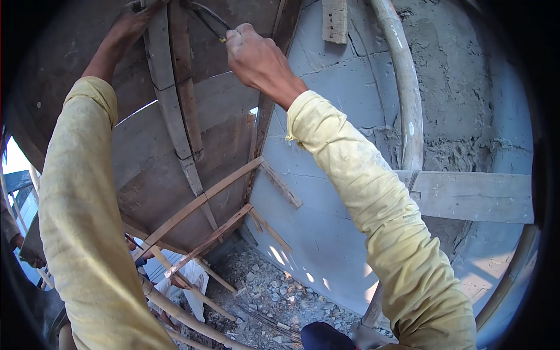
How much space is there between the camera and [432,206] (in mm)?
201

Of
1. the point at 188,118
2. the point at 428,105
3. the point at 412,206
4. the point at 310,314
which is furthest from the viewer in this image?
the point at 310,314

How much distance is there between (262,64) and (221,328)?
2.420 metres

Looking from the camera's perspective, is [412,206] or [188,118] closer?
[412,206]

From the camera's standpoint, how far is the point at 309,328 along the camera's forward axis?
0.530 m

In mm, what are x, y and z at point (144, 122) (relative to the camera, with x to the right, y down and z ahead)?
(-331, -156, 354)

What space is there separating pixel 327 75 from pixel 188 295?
9.590 feet

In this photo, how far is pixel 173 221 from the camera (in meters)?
0.688

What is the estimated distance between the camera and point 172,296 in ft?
7.086

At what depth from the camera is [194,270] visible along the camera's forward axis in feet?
6.821

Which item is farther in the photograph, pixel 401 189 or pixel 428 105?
pixel 428 105

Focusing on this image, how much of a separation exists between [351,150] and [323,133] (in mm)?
39

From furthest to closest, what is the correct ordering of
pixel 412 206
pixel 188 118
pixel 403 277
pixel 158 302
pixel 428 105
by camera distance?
pixel 158 302 > pixel 188 118 > pixel 428 105 > pixel 412 206 > pixel 403 277

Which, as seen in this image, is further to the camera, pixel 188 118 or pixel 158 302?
pixel 158 302

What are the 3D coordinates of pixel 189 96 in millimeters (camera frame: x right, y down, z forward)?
(-198, -208, 358)

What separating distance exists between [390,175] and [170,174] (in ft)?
2.254

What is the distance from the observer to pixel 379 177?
0.613 ft

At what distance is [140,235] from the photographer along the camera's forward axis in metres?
0.577

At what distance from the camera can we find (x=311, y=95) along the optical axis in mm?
202

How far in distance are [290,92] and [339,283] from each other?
1.453 m

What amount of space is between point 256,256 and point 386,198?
8.713 ft

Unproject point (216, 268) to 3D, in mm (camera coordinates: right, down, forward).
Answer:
(-906, 1387, 2575)

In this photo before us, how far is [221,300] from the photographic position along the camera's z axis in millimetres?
2011
